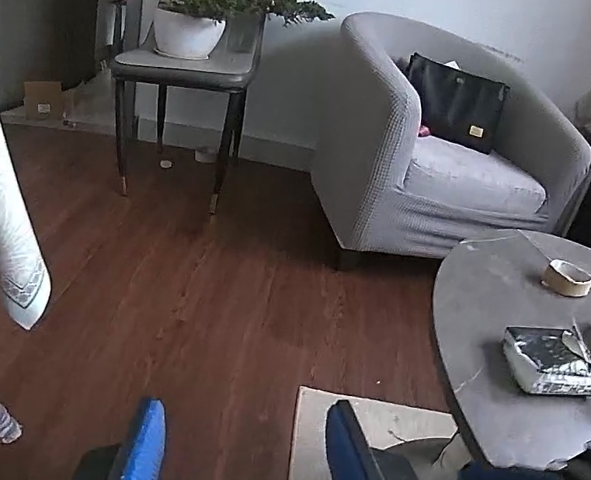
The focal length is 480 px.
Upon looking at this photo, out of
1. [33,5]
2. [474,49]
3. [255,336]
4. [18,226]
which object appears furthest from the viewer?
[33,5]

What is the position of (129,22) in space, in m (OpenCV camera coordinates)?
(-0.603, -0.842, 1.607)

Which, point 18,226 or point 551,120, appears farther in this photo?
point 551,120

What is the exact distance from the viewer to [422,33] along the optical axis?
1.434 m

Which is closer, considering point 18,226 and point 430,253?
point 18,226

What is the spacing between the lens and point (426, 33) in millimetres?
1442

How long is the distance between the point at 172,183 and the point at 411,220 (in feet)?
2.687

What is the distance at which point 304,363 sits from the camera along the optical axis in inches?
38.98

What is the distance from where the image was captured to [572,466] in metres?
0.177

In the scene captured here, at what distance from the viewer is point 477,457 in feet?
0.787

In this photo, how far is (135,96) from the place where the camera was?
176.5 centimetres

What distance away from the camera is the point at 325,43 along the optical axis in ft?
5.278

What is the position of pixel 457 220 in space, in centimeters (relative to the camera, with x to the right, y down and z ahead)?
(42.3, -5.7, 119.5)

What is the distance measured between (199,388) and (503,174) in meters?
0.957

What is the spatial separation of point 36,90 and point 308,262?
4.916 ft

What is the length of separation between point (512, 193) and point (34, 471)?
4.167ft

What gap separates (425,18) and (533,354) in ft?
5.076

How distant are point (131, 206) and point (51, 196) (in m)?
0.272

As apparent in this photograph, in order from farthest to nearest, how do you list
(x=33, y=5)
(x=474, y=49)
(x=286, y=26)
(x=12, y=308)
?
(x=33, y=5) > (x=286, y=26) > (x=474, y=49) > (x=12, y=308)

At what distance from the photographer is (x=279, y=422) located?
0.844 meters

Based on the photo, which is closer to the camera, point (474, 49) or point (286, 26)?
point (474, 49)

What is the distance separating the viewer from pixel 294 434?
32.52 inches

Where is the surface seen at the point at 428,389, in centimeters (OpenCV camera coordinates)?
(30.0, 32.2, 99.3)
